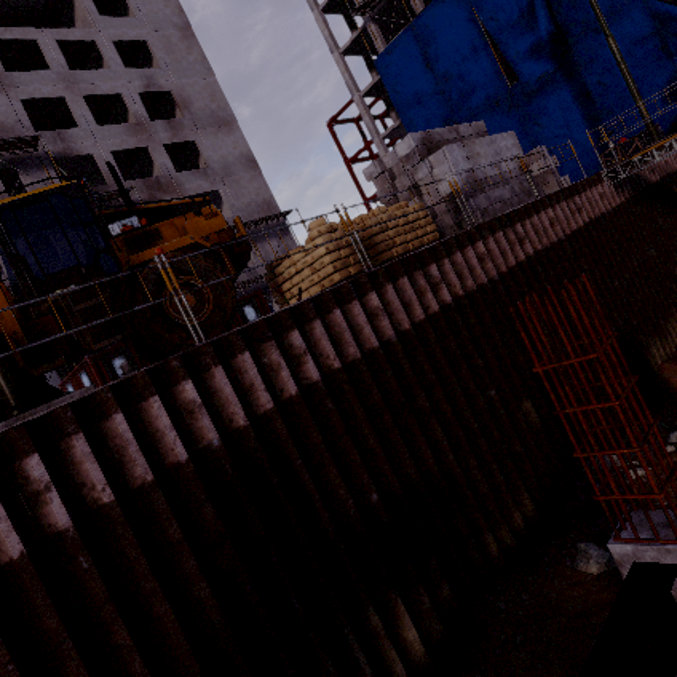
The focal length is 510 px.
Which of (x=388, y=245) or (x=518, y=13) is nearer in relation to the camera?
(x=388, y=245)

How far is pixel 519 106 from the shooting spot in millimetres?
35079

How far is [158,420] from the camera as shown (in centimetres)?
618

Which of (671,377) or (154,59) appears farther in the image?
(154,59)

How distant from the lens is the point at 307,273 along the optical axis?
10.9m

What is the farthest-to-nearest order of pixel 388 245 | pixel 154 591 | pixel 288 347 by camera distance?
pixel 388 245, pixel 288 347, pixel 154 591

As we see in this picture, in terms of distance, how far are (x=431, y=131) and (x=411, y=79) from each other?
28228 millimetres

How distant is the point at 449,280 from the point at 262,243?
29.5m

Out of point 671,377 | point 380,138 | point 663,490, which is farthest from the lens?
point 380,138

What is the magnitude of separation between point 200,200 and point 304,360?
505cm

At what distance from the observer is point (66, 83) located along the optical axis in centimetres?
3196

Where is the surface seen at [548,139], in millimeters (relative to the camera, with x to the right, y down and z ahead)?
(13343, -12799, 34698)

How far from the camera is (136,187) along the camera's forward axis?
33165mm

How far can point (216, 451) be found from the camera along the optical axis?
655 centimetres

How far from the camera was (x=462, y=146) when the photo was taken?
14.1 meters

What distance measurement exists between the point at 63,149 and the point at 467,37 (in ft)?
89.9

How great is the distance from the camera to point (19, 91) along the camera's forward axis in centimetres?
2988

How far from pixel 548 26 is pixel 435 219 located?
84.0 feet

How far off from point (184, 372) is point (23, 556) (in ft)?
8.84

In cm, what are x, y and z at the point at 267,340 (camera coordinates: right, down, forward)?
(-109, 4, 753)

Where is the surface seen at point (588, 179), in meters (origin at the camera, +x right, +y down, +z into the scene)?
(7.79, -5.00, 17.07)

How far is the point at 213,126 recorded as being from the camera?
38686 mm

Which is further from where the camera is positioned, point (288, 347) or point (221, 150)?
point (221, 150)
